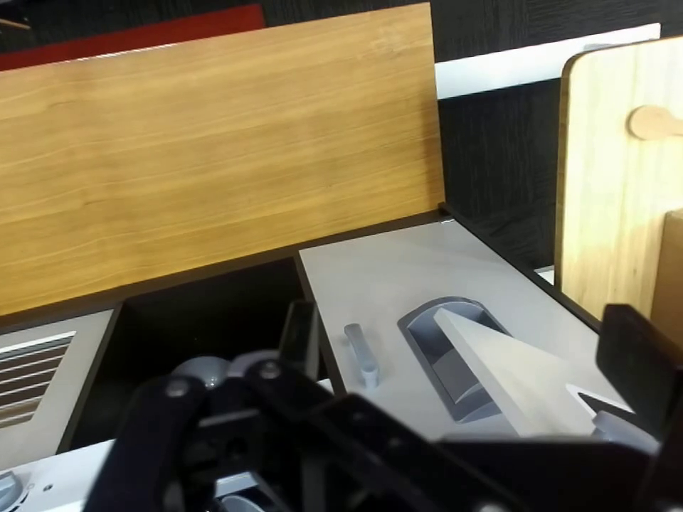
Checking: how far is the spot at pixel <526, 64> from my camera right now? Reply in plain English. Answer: Relative to the camera, the spot at pixel <526, 64> sits at a depth of 123.7 centimetres.
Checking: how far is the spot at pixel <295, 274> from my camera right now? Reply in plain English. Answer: Relative to the camera, the spot at pixel <295, 274> sits at a depth of 91.0 centimetres.
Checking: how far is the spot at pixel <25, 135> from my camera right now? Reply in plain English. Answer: Relative to the camera, the spot at pixel <25, 135> sits at a depth of 79.6 centimetres.
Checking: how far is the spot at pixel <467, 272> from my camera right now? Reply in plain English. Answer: Relative to the camera, the spot at pixel <467, 272> sits at a depth of 73.5 centimetres.
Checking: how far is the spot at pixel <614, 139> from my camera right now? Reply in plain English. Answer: Relative to the camera, the spot at pixel <614, 139> sits at a depth of 61.5 centimetres.
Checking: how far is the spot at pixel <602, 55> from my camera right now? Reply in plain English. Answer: Relative to the camera, the spot at pixel <602, 55> sits at a depth of 57.4 centimetres.
